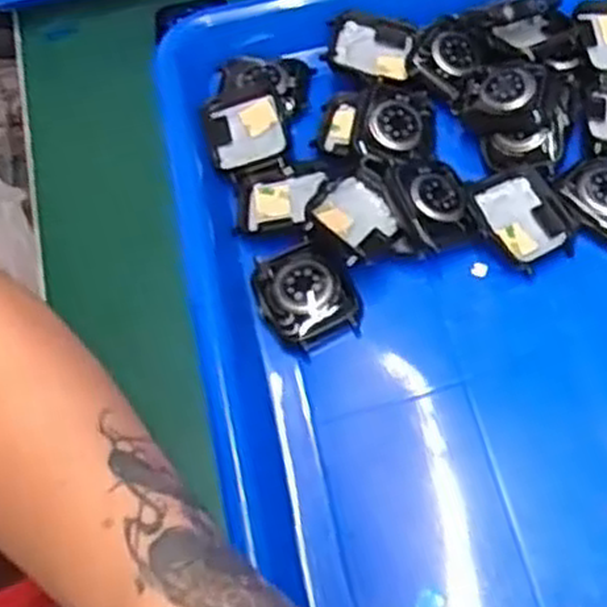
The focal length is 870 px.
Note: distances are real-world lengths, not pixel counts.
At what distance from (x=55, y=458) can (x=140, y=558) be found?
4.9 centimetres

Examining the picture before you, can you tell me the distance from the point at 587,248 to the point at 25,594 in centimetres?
76.4

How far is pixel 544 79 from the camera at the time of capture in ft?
1.201

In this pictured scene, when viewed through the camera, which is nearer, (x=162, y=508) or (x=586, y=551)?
(x=162, y=508)

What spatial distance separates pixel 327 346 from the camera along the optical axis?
0.357 meters

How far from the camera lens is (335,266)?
1.196 feet

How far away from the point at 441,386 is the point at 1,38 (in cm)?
128.4

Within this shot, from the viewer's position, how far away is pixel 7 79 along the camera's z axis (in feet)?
4.693

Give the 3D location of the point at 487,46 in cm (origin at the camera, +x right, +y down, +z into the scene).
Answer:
(8.8, -12.2, 39.7)

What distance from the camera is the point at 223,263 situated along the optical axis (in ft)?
1.260

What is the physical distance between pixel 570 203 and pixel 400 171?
0.247 ft

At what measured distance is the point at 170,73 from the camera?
0.410 metres

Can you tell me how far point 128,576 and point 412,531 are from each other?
0.120 meters

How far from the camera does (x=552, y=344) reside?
0.342 metres

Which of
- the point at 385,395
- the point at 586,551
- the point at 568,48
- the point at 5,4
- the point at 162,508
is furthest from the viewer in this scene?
the point at 5,4

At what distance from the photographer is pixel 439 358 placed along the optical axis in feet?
1.144

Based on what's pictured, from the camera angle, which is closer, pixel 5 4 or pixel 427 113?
pixel 427 113

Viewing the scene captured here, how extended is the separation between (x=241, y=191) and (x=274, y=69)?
7.0cm

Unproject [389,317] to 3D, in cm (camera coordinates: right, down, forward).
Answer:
(3.6, 0.6, 35.7)

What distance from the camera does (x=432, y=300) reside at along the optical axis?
356 millimetres

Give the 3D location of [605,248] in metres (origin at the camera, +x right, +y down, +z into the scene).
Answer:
(0.129, -0.023, 0.357)

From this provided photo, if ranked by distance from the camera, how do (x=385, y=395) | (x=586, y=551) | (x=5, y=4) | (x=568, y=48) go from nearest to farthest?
(x=586, y=551)
(x=385, y=395)
(x=568, y=48)
(x=5, y=4)

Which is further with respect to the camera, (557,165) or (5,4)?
(5,4)
